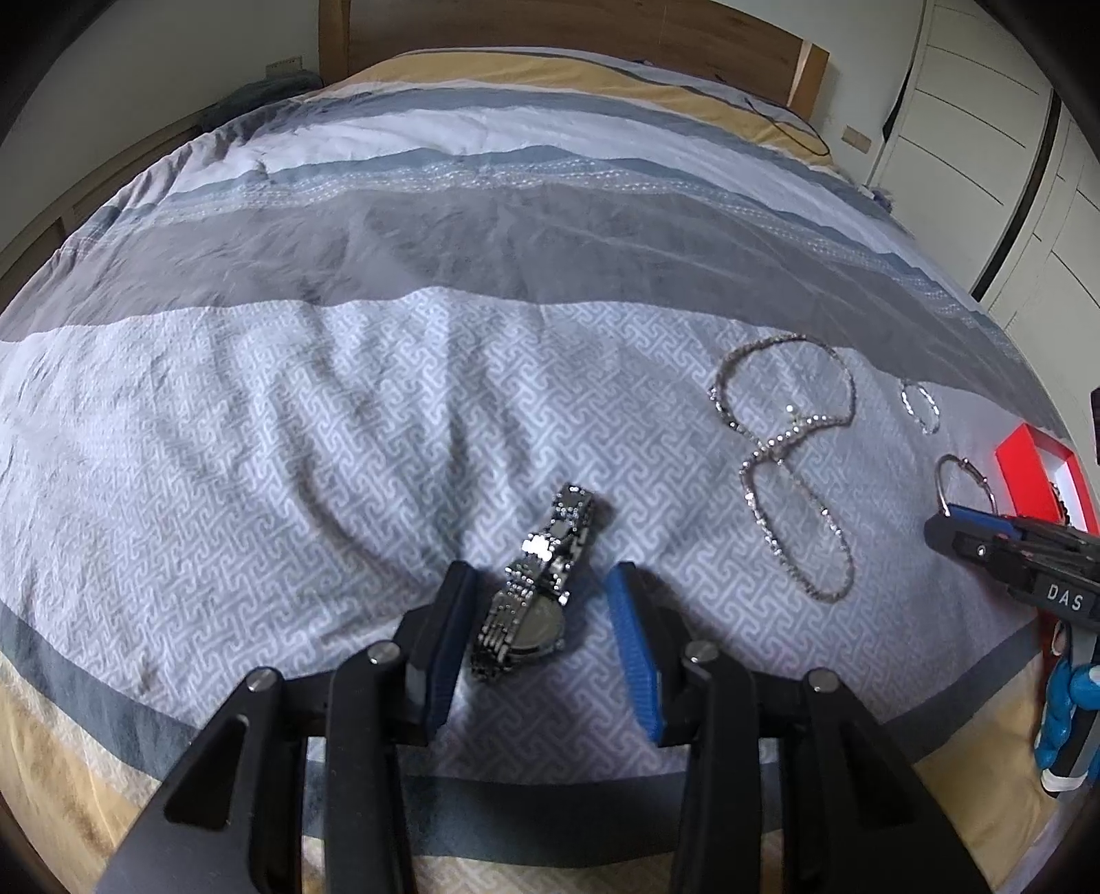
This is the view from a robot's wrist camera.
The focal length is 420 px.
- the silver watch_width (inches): 0.7
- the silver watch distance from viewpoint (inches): 3.9
